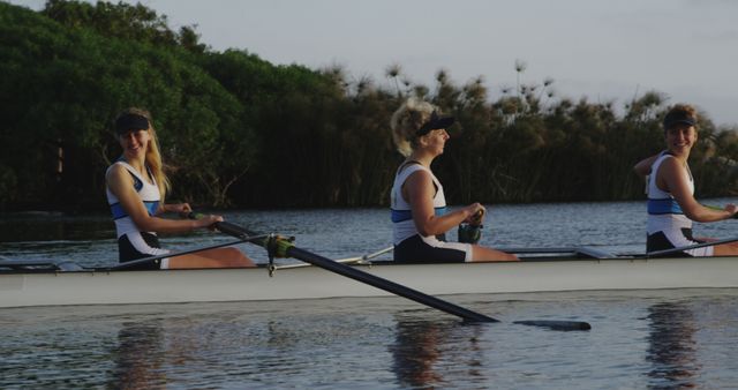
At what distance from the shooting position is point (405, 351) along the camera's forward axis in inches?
385

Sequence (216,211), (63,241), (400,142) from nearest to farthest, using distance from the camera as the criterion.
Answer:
(400,142) < (63,241) < (216,211)

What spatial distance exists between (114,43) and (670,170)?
40.5 metres

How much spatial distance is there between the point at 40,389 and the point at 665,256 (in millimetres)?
6883

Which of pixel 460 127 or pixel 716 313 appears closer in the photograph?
pixel 716 313

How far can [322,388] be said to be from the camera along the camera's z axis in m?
8.27

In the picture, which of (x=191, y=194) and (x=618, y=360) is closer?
(x=618, y=360)

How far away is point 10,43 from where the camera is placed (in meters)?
49.4

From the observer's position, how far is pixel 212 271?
39.5 ft

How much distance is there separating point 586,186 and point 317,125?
33.7ft

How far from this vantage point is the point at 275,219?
3731cm

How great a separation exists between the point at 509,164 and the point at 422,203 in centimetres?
3691

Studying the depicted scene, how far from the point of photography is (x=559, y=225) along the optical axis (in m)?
31.6

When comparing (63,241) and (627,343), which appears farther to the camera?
(63,241)

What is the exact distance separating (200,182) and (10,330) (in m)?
41.2

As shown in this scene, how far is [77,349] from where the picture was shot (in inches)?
401

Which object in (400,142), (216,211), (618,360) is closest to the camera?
(618,360)

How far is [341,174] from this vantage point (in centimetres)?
4744

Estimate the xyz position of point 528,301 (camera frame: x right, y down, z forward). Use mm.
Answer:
(1522, 1016, 12656)

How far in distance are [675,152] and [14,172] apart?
3868 cm

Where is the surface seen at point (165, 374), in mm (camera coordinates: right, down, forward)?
(-1355, 1194, 8844)

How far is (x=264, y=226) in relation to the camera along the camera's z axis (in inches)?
1307

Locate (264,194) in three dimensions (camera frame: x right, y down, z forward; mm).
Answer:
(-4113, -23, 52344)
